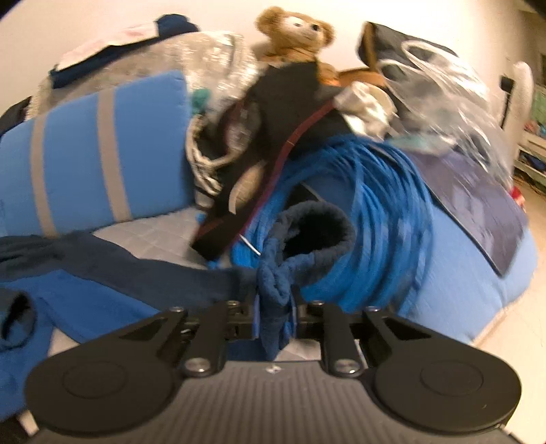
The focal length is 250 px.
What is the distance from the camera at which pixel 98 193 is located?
1.552 feet

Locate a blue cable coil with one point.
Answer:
(376,204)

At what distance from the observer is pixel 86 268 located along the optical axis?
36.0 cm

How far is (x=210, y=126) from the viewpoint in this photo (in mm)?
502

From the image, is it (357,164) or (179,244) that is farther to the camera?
(179,244)

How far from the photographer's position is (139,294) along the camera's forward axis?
1.033 feet

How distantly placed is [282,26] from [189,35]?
0.933 ft

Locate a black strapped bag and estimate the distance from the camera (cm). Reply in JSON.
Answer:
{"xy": [282, 112], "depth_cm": 42.2}

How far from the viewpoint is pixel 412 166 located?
0.855ft

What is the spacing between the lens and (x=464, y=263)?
23.3cm

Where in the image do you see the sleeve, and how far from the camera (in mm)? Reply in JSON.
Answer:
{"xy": [135, 277], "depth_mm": 340}

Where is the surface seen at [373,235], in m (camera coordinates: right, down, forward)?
(0.108, 0.004, 0.255)

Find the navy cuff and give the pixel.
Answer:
(314, 231)

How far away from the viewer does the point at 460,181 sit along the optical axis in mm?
295

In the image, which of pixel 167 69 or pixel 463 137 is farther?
pixel 167 69

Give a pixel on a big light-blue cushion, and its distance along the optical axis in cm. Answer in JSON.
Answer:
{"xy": [477, 283], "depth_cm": 22.4}

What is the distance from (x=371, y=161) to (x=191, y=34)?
61.6 cm

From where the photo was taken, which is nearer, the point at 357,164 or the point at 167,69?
the point at 357,164

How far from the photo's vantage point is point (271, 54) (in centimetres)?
67.3

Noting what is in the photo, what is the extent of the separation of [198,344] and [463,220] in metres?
0.331

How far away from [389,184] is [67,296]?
1.678ft

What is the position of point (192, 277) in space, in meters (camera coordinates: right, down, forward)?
(-0.115, 0.065, 0.348)
